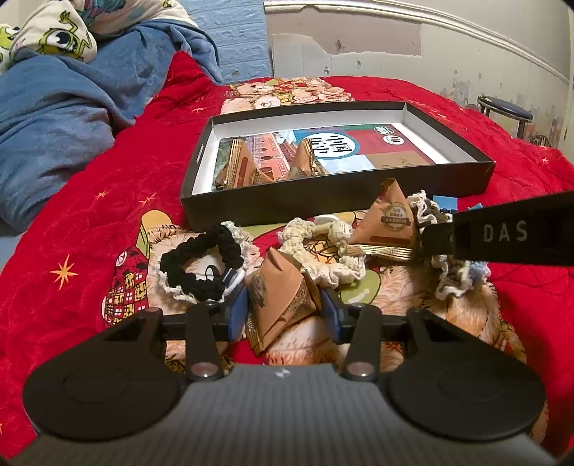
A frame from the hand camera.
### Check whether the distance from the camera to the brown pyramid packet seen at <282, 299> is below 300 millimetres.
yes

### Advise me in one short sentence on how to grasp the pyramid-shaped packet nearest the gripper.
Pinch it gently by its sides so the thin wrapper and its contents aren't crushed.

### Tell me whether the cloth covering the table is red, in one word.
Yes

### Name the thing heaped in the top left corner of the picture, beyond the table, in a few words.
A rumpled blue quilt

